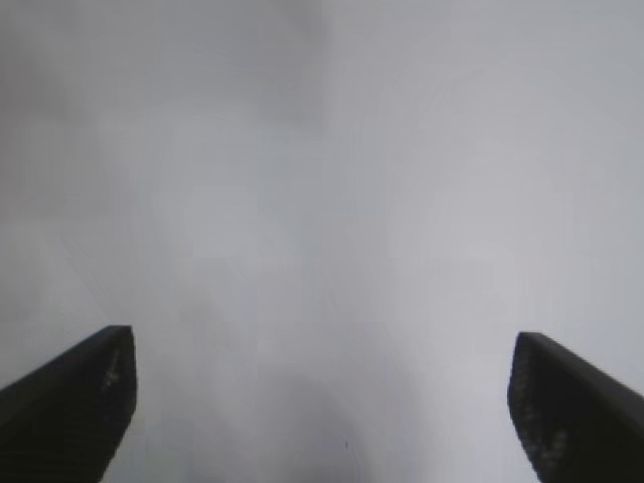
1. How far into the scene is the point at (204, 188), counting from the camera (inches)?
10.2 inches
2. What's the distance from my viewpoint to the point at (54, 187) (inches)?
10.2 inches
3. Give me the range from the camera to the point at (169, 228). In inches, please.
10.6 inches
